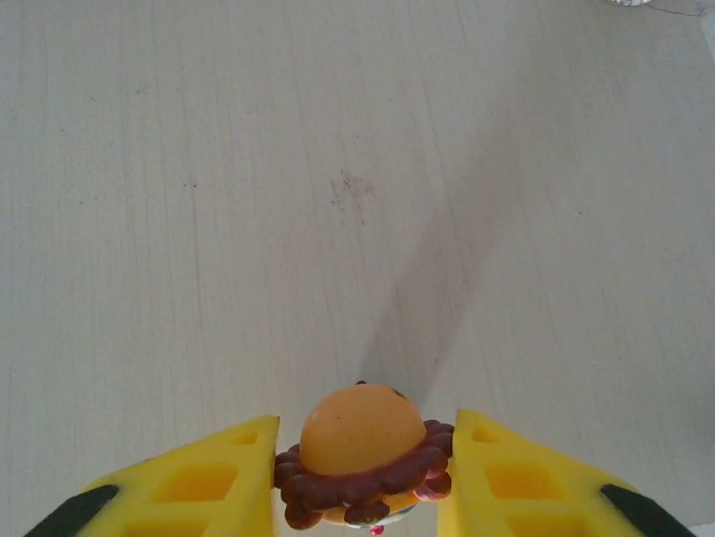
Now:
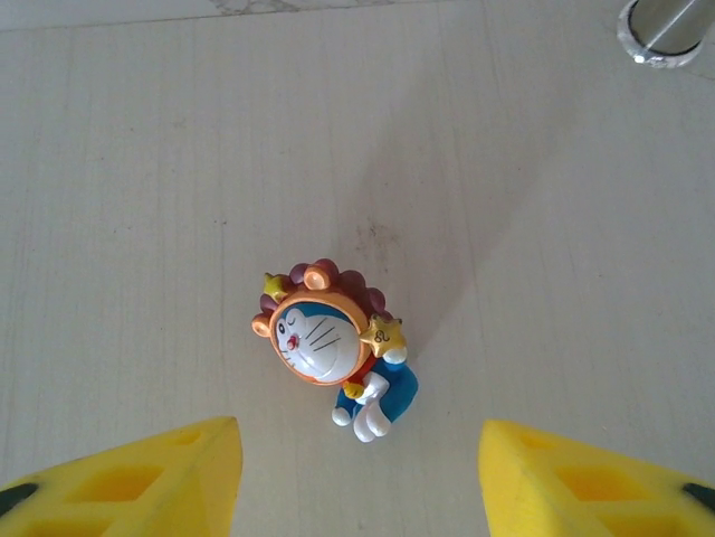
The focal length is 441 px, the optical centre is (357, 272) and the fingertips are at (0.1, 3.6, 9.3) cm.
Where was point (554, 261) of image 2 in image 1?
[533, 201]
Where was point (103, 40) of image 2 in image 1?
[56, 8]
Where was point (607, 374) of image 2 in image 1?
[593, 309]
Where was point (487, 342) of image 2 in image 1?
[471, 286]
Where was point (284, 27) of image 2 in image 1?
out of view
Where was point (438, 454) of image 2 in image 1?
[429, 402]
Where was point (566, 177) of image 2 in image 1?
[539, 118]
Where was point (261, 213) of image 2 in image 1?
[232, 173]
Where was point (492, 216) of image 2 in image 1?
[467, 161]
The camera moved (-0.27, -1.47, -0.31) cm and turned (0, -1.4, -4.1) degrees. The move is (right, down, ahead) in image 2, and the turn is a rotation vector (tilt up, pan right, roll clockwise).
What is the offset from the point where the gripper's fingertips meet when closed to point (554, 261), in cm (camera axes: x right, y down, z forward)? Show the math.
Same point in image 1: (533, 201)
Lens distortion: small
Corrected for the turn = (533, 201) rotated by (0, 1.4, 4.1) degrees = (550, 214)
Parallax in y = 214 - 261 = -47 px
Pixels from centre = 214 - 272 = -58 px
Depth = (focal length * move down - pixels from centre * move ahead) / parallax = (441 * (-1.47) - (-58) * (-0.31)) / (-47) = (-648.27 - 17.98) / (-47) = -666.25 / (-47) = 14.2 cm
Right of the camera = (x - centre x) * depth / focal length = (554 - 357) * 14.2 / 441 = 6.3 cm
Down from the camera = (y - centre y) * depth / focal length = (261 - 272) * 14.2 / 441 = -0.4 cm
From the fingertips = (right, down, depth) - fingertips = (6.3, -0.4, 14.2) - (0.1, 3.6, 9.3) = (6.2, -4.0, 4.9) cm
Between the fingers? no
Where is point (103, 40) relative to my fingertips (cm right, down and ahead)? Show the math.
Same point in image 1: (56, 8)
Lens distortion: small
Corrected for the turn = (56, 8) rotated by (0, 1.4, 4.1) degrees = (91, -8)
Parallax in y = -8 - 40 = -48 px
Pixels from centre = -8 - 272 = -280 px
Depth = (focal length * move down - pixels from centre * move ahead) / parallax = (441 * (-1.47) - (-280) * (-0.31)) / (-48) = (-648.27 - 86.8) / (-48) = -735.07 / (-48) = 15.3 cm
Right of the camera = (x - centre x) * depth / focal length = (103 - 357) * 15.3 / 441 = -8.8 cm
Down from the camera = (y - centre y) * depth / focal length = (40 - 272) * 15.3 / 441 = -8.0 cm
From the fingertips = (right, down, depth) - fingertips = (-8.8, -8.0, 15.3) - (0.1, 3.6, 9.3) = (-8.9, -11.6, 6.0) cm
Between the fingers? no
